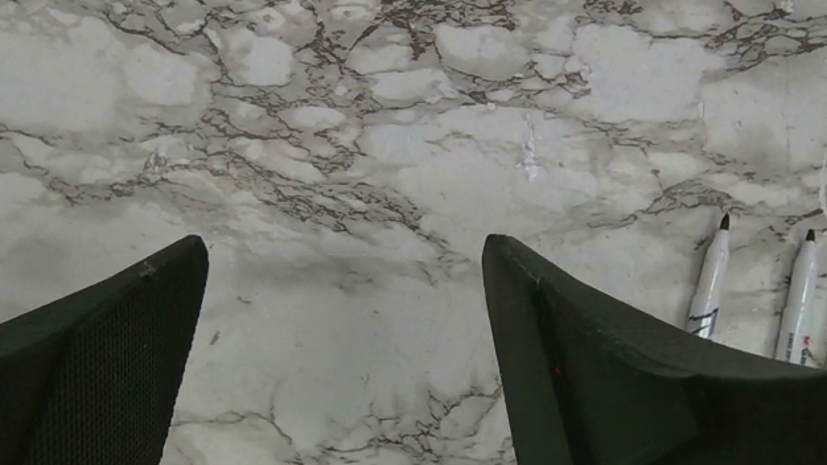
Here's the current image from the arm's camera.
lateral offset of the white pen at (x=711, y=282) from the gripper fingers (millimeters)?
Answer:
146 to the right
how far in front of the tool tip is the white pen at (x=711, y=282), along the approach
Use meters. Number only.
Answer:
0.033
